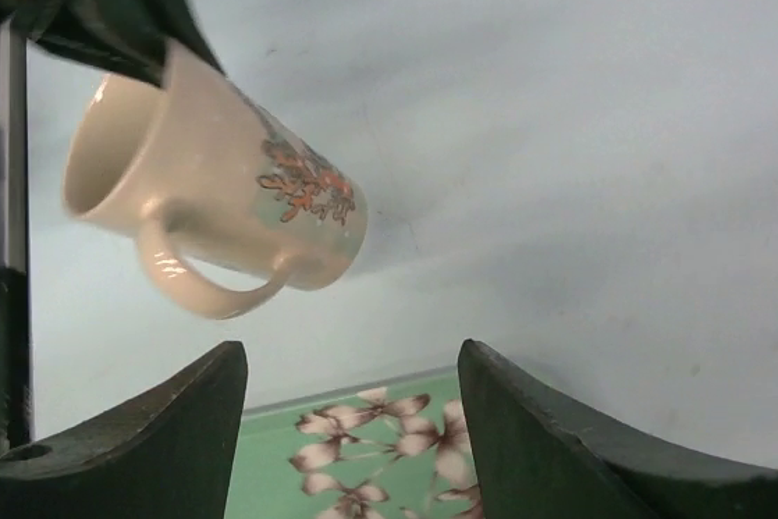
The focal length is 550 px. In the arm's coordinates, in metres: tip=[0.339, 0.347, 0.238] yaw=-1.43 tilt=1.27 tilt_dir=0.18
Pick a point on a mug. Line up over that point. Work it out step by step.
Mug: at (184, 169)
Where the gripper would land: (398, 441)
Gap right in the picture ≈ -0.075 m
Gap up in the picture ≈ 0.090 m
Picture right, in the arm's axes = (cos(yaw), sin(yaw)) = (cos(-1.43), sin(-1.43)) = (0.140, -0.990)
Picture up, in the arm's axes = (-sin(yaw), cos(yaw)) = (0.990, 0.140)
Move = gap right × picture right + gap up × picture up = -0.075 × (0.140, -0.990) + 0.090 × (0.990, 0.140) = (0.079, 0.087) m
New position = tip + move = (0.339, 0.347) + (0.079, 0.087) = (0.418, 0.434) m
Distance to move = √(0.079² + 0.087²) = 0.118 m
Lined up to begin with (within 0.02 m)? 0.118 ≥ 0.02, so no
